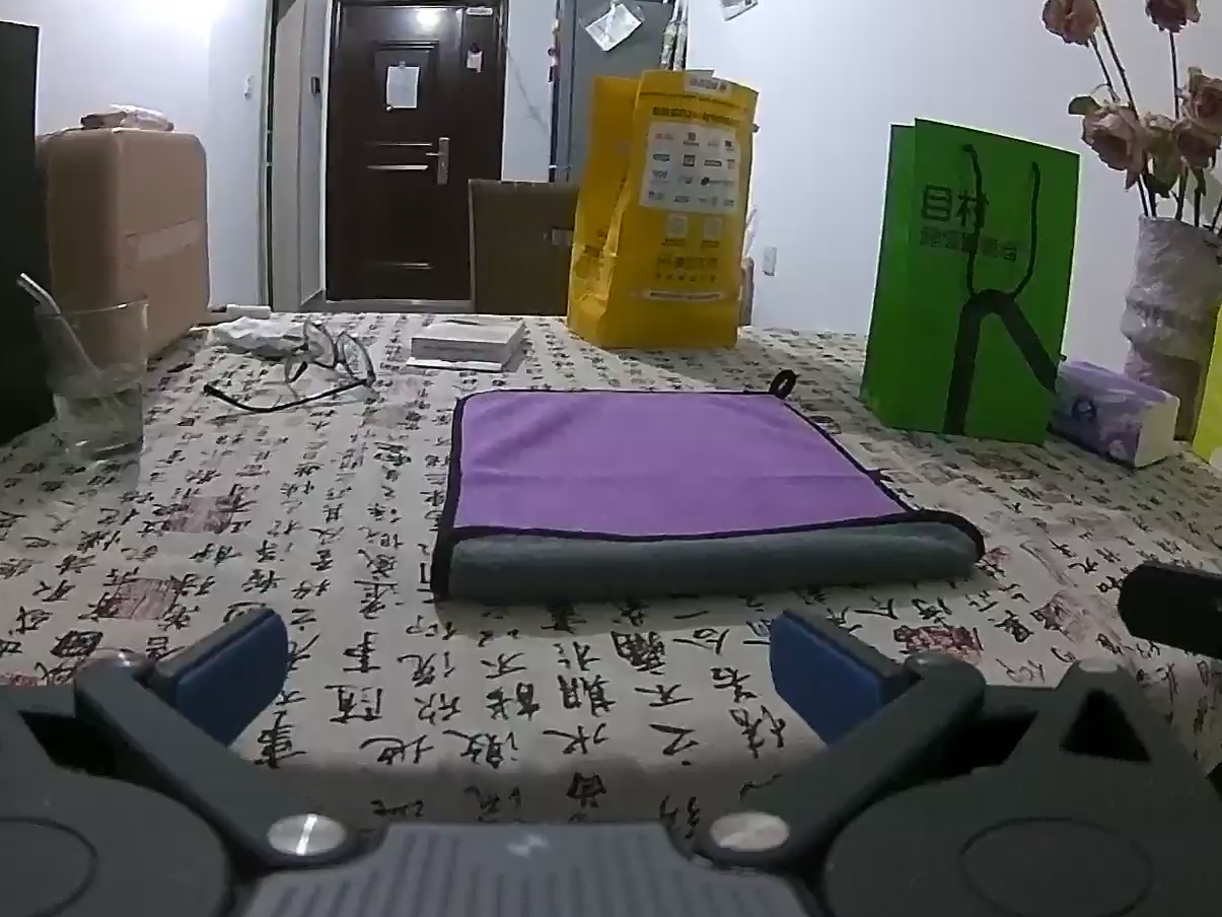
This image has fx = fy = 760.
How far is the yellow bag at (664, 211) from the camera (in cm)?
86.4
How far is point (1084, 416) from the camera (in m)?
0.576
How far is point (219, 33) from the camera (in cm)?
265.7
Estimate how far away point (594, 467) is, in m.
0.490
